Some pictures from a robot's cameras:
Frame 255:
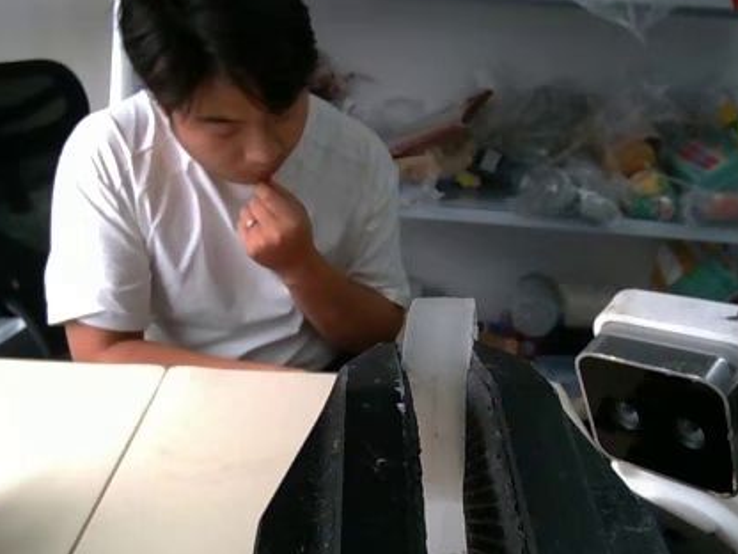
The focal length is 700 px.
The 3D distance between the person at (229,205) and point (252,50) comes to 23.0 centimeters.
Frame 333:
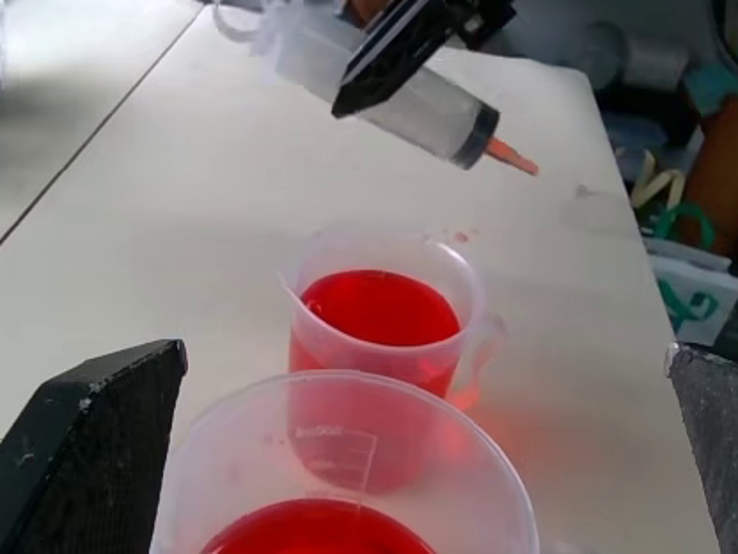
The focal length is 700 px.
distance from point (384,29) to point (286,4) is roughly 4.8 centimeters
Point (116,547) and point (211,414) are 11.4 centimeters apart.
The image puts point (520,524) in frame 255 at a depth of 6.3 centimeters.
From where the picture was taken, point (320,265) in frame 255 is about 85.5 centimeters away.
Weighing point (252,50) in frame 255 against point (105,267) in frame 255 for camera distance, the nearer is point (252,50) in frame 255.
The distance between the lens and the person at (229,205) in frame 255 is 88.2 centimeters.
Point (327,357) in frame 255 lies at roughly 98.8 centimeters from the camera.
